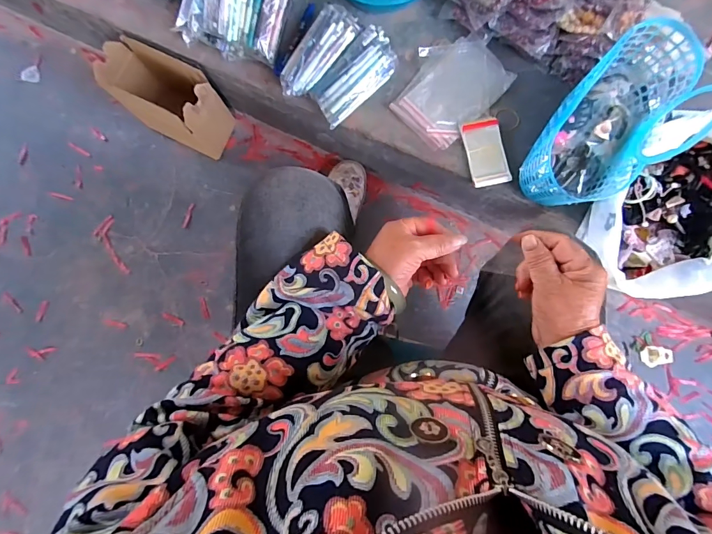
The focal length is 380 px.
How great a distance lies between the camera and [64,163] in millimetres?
908

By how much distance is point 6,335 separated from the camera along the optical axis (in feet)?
2.960

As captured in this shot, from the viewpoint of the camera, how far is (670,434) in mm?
309

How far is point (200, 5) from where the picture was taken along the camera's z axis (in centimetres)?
64.1

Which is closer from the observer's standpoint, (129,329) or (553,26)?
(553,26)

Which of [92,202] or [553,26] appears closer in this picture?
[553,26]

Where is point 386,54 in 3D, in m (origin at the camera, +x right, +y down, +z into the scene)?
(0.052, -0.368, 0.665)

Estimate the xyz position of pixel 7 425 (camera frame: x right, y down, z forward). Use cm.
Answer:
(-79.7, 36.2, 87.7)

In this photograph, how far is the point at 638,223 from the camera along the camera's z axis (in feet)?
2.066

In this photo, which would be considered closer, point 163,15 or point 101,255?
point 163,15

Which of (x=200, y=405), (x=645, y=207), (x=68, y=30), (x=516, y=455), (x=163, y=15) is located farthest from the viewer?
(x=68, y=30)

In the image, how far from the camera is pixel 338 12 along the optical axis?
0.671m

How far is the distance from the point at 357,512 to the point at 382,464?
0.108 ft

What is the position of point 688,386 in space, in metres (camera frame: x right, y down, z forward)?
(0.716, 0.258, 0.828)

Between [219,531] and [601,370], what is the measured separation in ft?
1.002

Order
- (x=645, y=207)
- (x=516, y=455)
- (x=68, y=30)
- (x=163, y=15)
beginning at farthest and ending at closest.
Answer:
(x=68, y=30) > (x=163, y=15) > (x=645, y=207) > (x=516, y=455)

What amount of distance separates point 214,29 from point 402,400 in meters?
0.677

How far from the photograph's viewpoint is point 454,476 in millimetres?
210

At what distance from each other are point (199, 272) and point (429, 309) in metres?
0.535

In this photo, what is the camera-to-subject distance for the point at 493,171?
682mm

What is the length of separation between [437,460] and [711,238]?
2.246ft

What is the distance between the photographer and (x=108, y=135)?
0.927 m

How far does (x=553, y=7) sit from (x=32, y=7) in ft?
3.492
